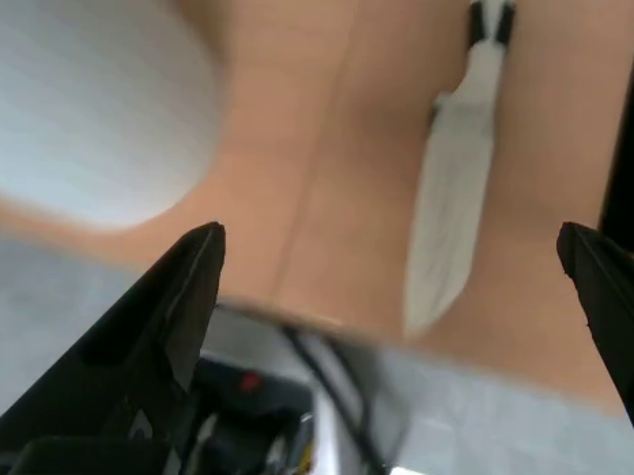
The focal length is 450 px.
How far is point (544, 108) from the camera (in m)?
0.30
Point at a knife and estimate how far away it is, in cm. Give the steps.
Position in the image: (459, 218)
Edges: (423, 161), (488, 173)
Apparent size = √((488 − 423)² + (173 − 161)²) = 66 px
Actual size ≈ 4.5 cm
Depth = focal length × actual size / apparent size = 450 × 4.5 / 66 = 30.7 cm
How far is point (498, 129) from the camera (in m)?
0.30
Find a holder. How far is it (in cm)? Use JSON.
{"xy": [64, 109], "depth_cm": 21.0}
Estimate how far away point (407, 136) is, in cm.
30.1
